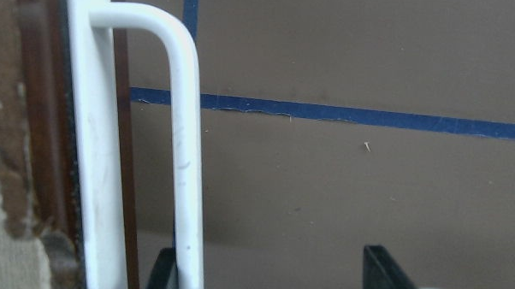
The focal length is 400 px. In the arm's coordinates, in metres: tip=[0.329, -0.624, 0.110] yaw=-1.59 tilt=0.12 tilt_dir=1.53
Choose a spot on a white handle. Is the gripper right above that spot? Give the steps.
White handle: at (91, 11)
Spot straight below the gripper: (282, 187)
Offset right in the image ≈ -0.045 m
Offset up in the image ≈ 0.093 m
Image right, in the arm's axes = (cos(yaw), sin(yaw)) = (cos(-1.59), sin(-1.59)) = (-0.019, -1.000)
Image up, in the arm's axes = (-sin(yaw), cos(yaw)) = (1.000, -0.019)
Move = offset right × image right + offset up × image up = -0.045 × (-0.019, -1.000) + 0.093 × (1.000, -0.019) = (0.094, 0.043) m
Goal = tip + move = (0.329, -0.624) + (0.094, 0.043) = (0.423, -0.581) m
Length of the move = √(0.094² + 0.043²) = 0.103 m
Lined up (within 0.02 m)? 0.103 ≥ 0.02, so no
